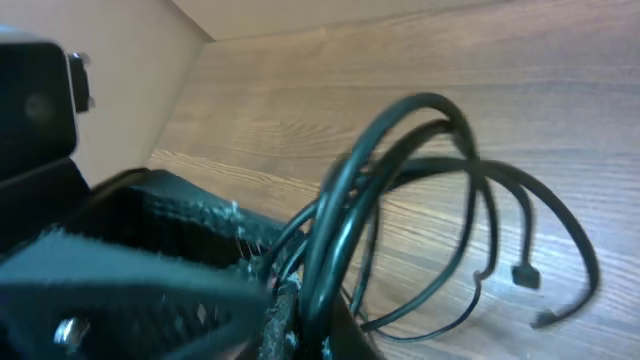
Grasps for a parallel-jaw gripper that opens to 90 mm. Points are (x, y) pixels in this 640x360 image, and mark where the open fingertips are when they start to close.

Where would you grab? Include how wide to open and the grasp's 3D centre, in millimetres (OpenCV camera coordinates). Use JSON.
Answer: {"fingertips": [[480, 234], [508, 236]], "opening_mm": 33, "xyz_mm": [231, 75, 422]}

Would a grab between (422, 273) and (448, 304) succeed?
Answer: Yes

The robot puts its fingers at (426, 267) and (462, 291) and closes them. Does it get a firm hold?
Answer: Yes

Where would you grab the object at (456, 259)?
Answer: [[426, 278], [445, 296]]

